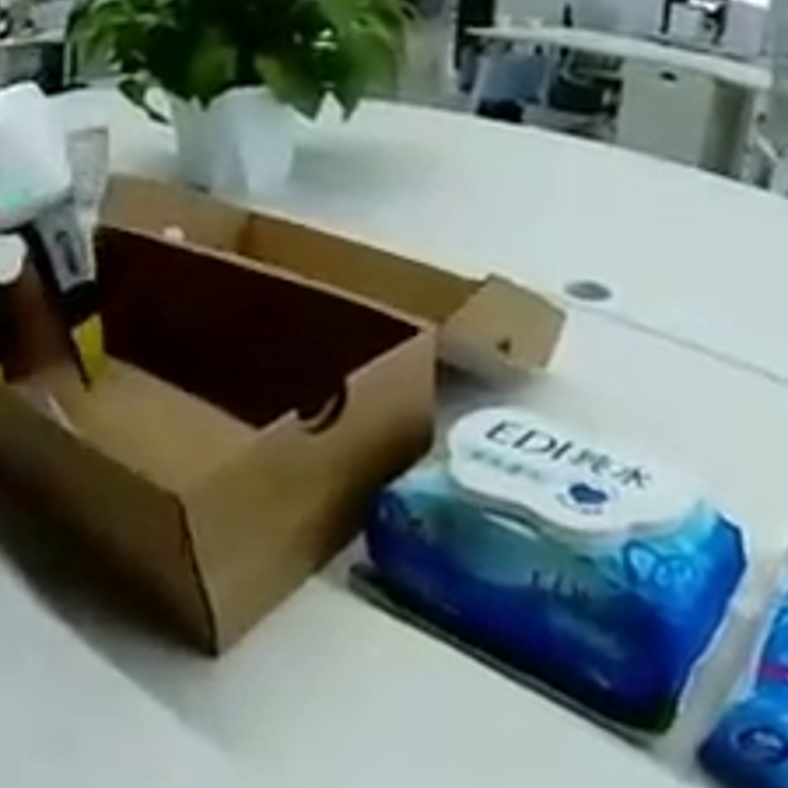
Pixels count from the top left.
Which direction, right or left, must x grow across the image so that the potted plant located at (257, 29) gets a smaller x than the brighter blue tissue pack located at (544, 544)? Format: JSON -> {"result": "right"}
If this image were rotated 180 degrees, on which side of the potted plant would the brighter blue tissue pack be, right or left? Format: JSON -> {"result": "left"}
